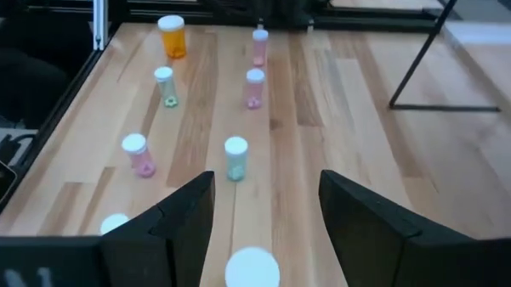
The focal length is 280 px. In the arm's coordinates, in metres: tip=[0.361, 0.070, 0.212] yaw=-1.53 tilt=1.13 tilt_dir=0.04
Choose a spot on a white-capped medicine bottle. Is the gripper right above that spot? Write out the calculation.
White-capped medicine bottle: at (235, 146)
Going straight down, the gripper lands: below the picture
Error right in the picture: about -0.020 m
Error up in the picture: about 0.148 m
Picture right, in the arm's axes = (cos(yaw), sin(yaw)) = (cos(-1.53), sin(-1.53)) = (0.041, -0.999)
Picture up, in the arm's axes = (-sin(yaw), cos(yaw)) = (0.999, 0.041)
Move = error right * picture right + error up * picture up = -0.020 * (0.041, -0.999) + 0.148 * (0.999, 0.041) = (0.147, 0.026) m
Goal = tip + move = (0.361, 0.070) + (0.147, 0.026) = (0.508, 0.096) m
Length of the move = sqrt(0.147^2 + 0.026^2) = 0.149 m
Lined up (within 0.02 m)? 0.149 >= 0.02, so no
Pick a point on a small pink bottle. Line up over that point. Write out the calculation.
Small pink bottle: at (133, 143)
Going straight down, the gripper lands: below the picture
Error right in the picture: about -0.138 m
Error up in the picture: about 0.150 m
Picture right, in the arm's axes = (cos(yaw), sin(yaw)) = (cos(-1.53), sin(-1.53)) = (0.041, -0.999)
Picture up, in the arm's axes = (-sin(yaw), cos(yaw)) = (0.999, 0.041)
Move = error right * picture right + error up * picture up = -0.138 * (0.041, -0.999) + 0.150 * (0.999, 0.041) = (0.144, 0.144) m
Goal = tip + move = (0.361, 0.070) + (0.144, 0.144) = (0.505, 0.214) m
Length of the move = sqrt(0.144^2 + 0.144^2) = 0.204 m
Lined up already (within 0.02 m)? 0.204 >= 0.02, so no
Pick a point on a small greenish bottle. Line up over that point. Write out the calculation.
Small greenish bottle: at (164, 71)
Going straight down, the gripper lands: below the picture
Error right in the picture: about -0.128 m
Error up in the picture: about 0.282 m
Picture right, in the arm's axes = (cos(yaw), sin(yaw)) = (cos(-1.53), sin(-1.53)) = (0.041, -0.999)
Picture up, in the arm's axes = (-sin(yaw), cos(yaw)) = (0.999, 0.041)
Move = error right * picture right + error up * picture up = -0.128 * (0.041, -0.999) + 0.282 * (0.999, 0.041) = (0.276, 0.139) m
Goal = tip + move = (0.361, 0.070) + (0.276, 0.139) = (0.637, 0.209) m
Length of the move = sqrt(0.276^2 + 0.139^2) = 0.309 m
Lined up already (within 0.02 m)? 0.309 >= 0.02, so no
